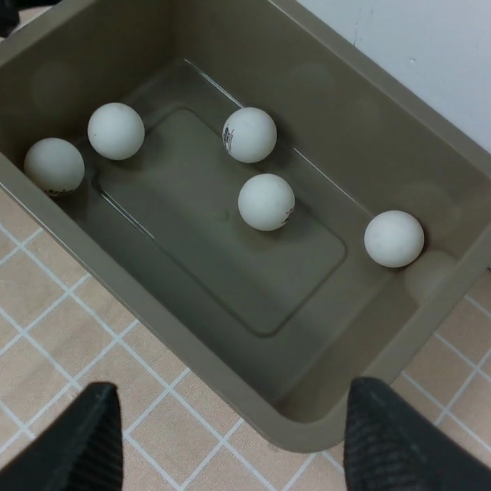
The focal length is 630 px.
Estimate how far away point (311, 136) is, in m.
0.47
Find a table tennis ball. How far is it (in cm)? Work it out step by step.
Location: (115, 131)
Endpoints: (116, 103), (116, 159)
Size in the image = 159 - 103 = 56 px
True size ≈ 4.0 cm
Depth = focal length · true size / size in the image = 630 · 4.0 / 56 = 45.0 cm
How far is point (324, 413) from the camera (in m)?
0.33
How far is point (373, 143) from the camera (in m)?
0.43
